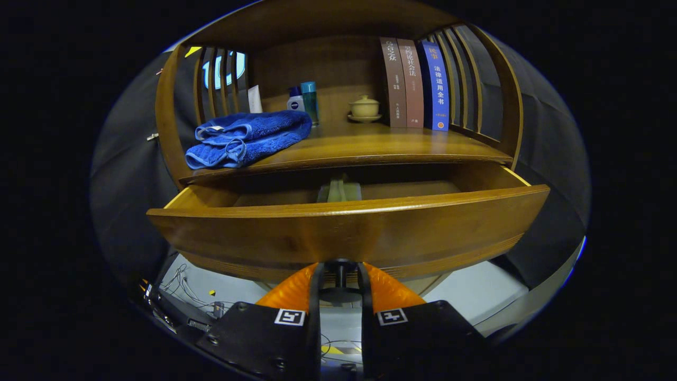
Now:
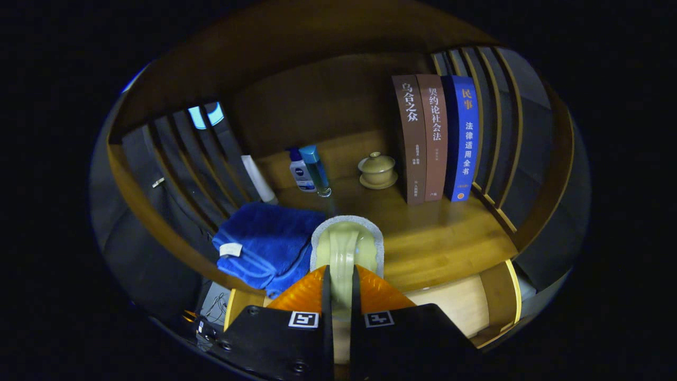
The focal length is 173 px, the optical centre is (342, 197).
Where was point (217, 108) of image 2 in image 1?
[243, 59]
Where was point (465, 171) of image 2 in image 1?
[440, 101]
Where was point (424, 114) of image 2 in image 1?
[402, 58]
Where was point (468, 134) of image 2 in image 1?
[437, 74]
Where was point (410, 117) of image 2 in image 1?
[391, 58]
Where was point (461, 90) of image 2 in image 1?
[428, 48]
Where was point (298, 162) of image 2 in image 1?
[295, 97]
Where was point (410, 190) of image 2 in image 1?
[392, 114]
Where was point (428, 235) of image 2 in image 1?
[411, 136]
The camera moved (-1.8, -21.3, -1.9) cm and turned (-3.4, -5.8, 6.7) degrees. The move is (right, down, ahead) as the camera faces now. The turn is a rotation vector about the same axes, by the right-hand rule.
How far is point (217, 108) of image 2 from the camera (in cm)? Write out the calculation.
Match in image 1: (243, 59)
Lens distortion: too large to triangulate
Estimated depth: about 28.4 cm
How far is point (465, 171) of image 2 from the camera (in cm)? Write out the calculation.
Match in image 1: (440, 101)
Lens distortion: too large to triangulate
Estimated depth: about 24.5 cm
